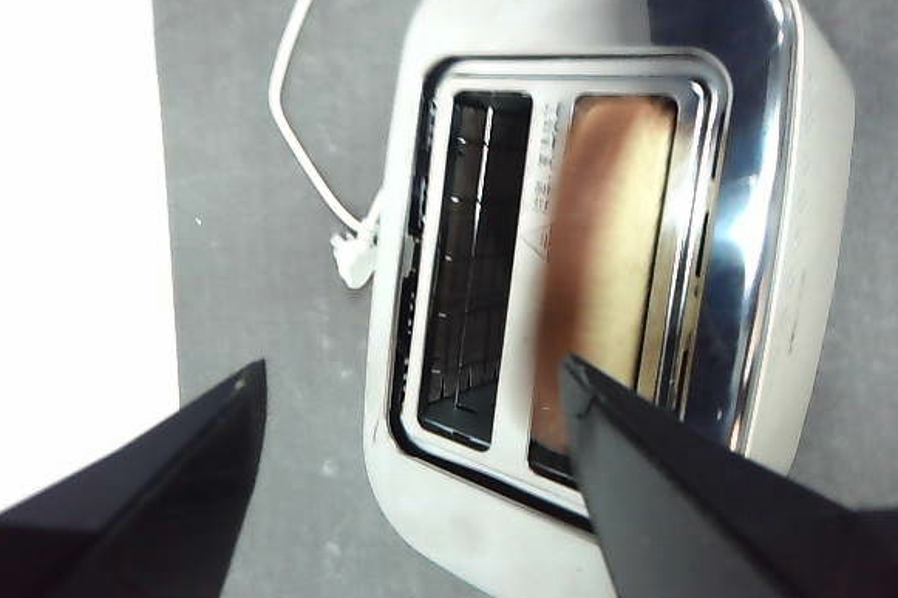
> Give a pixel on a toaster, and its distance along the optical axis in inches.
(442, 530), 11.2 in
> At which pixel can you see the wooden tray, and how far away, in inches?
wooden tray not visible
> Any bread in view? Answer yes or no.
yes
